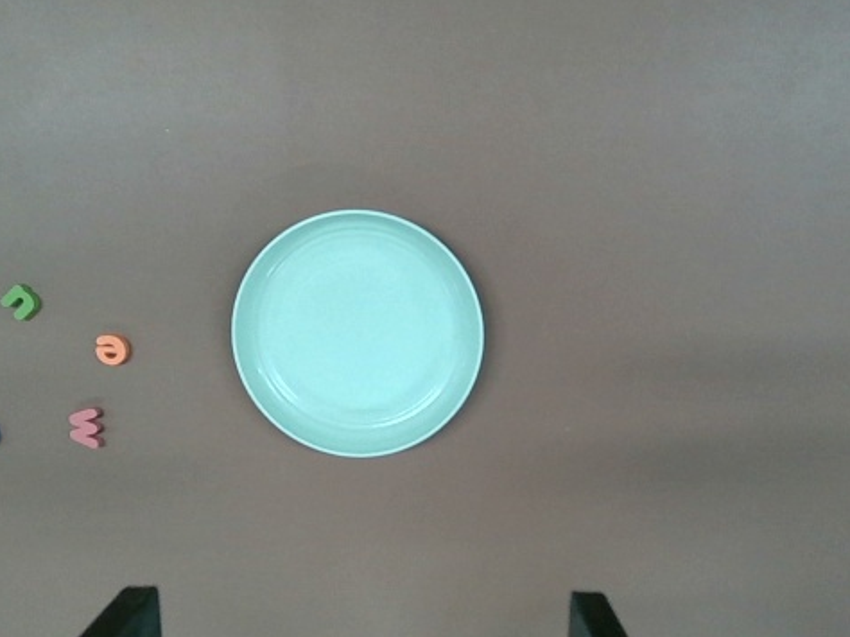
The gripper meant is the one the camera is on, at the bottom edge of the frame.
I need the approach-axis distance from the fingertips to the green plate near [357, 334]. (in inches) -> 16.0
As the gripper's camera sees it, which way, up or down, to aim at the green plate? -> up
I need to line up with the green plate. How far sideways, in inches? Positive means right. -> -1.3
